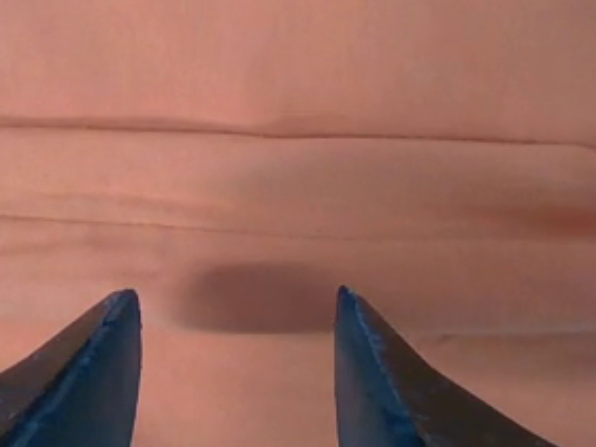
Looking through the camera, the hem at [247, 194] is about 17.5 centimeters away.
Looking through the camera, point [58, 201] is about 18.2 centimeters away.
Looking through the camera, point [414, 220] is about 17.2 centimeters away.
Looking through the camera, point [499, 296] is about 17.4 centimeters away.
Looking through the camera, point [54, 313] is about 19.1 centimeters away.
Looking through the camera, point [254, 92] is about 16.9 centimeters away.
